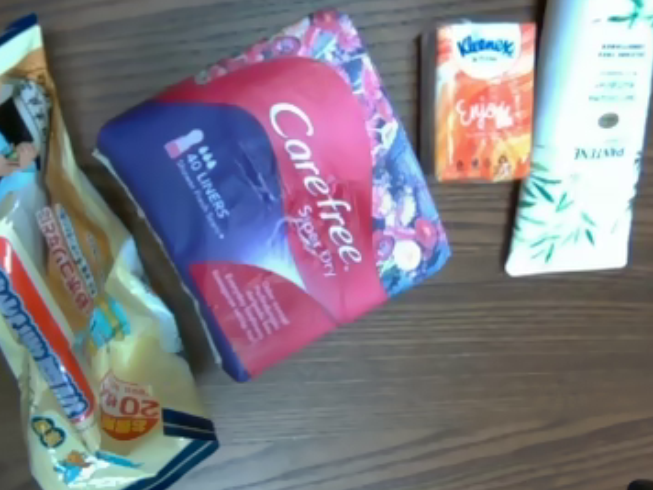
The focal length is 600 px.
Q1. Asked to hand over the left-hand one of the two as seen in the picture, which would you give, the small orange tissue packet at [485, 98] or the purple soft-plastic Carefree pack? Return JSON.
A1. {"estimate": "the purple soft-plastic Carefree pack"}

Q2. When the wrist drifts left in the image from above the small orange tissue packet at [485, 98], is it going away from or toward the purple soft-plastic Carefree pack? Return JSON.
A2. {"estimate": "toward"}

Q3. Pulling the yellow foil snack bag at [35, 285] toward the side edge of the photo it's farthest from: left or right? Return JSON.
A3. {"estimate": "right"}

